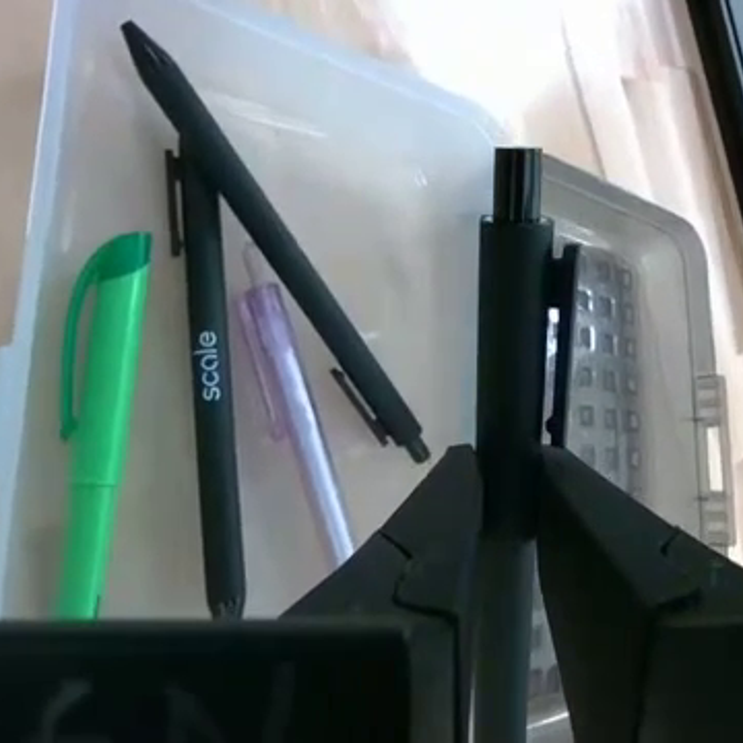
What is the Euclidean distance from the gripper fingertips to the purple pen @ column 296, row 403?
About 4.3 inches
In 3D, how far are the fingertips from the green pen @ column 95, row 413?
About 4.3 inches
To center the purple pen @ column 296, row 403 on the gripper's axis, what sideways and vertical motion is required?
2.3 inches to the left / 1.0 inches down
